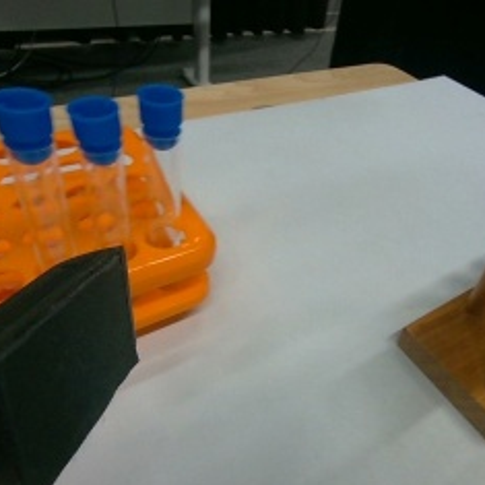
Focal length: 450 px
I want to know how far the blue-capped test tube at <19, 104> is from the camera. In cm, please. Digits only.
13.3
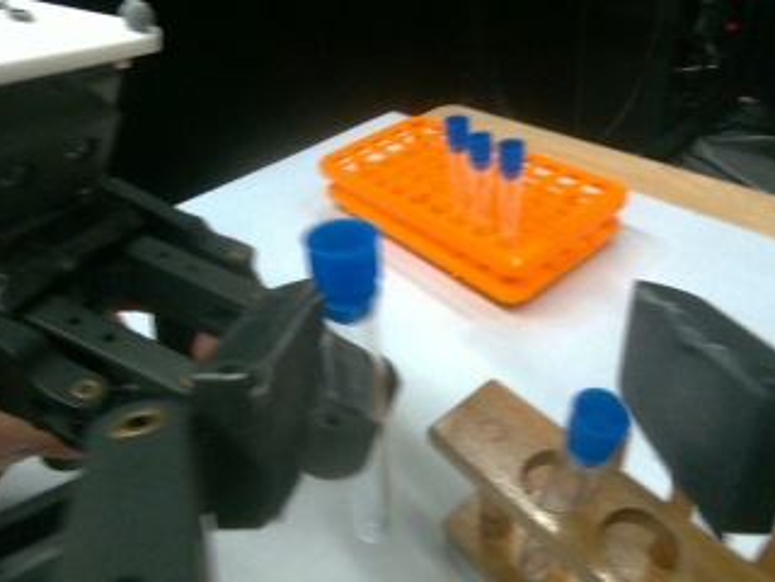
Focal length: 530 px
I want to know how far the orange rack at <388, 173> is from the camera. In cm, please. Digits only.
44.2
